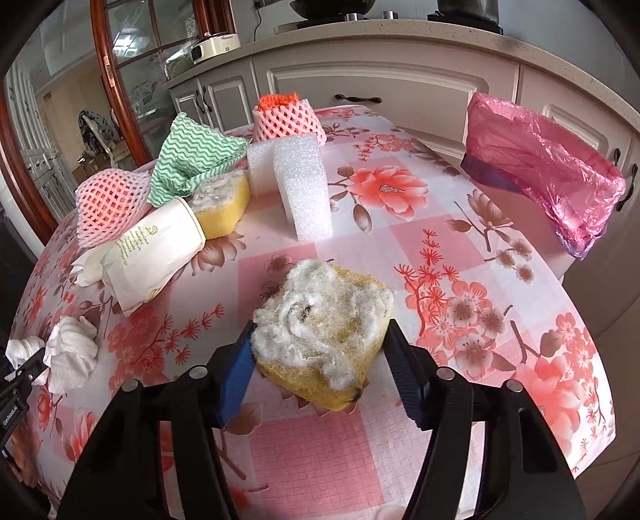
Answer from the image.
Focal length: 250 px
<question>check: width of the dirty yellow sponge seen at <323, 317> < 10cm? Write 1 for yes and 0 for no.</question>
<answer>1</answer>
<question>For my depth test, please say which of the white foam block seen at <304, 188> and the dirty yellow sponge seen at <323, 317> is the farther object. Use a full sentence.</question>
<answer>Of the white foam block seen at <304, 188> and the dirty yellow sponge seen at <323, 317>, the one with the larger depth is the white foam block.</answer>
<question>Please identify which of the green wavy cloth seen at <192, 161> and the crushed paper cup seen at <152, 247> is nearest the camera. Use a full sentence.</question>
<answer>Of the green wavy cloth seen at <192, 161> and the crushed paper cup seen at <152, 247>, the one in front from the camera's view is the crushed paper cup.</answer>
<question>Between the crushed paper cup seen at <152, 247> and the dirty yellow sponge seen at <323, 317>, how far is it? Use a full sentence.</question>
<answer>Measured point to point, the dirty yellow sponge seen at <323, 317> and the crushed paper cup seen at <152, 247> are 131mm apart.</answer>
